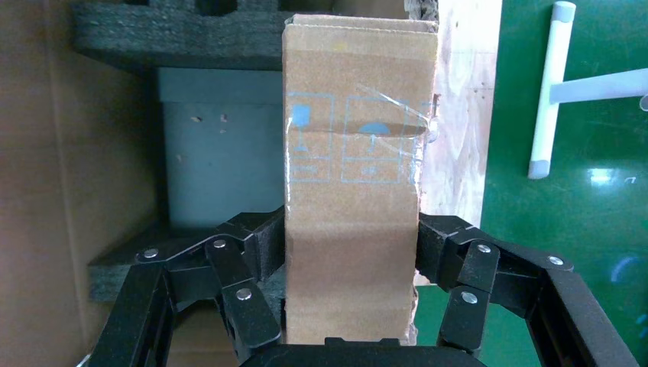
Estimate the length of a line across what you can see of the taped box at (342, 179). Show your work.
Physical size ≈ 4.9 cm
Opposite edges: (285, 179), (418, 179)
Size in the image = 418 - 285 = 133 px
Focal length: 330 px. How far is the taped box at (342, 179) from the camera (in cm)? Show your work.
Distance = focal length * physical size / size in the image = 330 * 4.9 / 133 = 12.2 cm
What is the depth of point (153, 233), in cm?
43.2
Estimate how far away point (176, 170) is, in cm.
43.6
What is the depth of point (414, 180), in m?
0.12
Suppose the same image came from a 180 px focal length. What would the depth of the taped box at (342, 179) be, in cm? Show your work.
Distance = focal length * physical size / size in the image = 180 * 4.9 / 133 = 6.6 cm
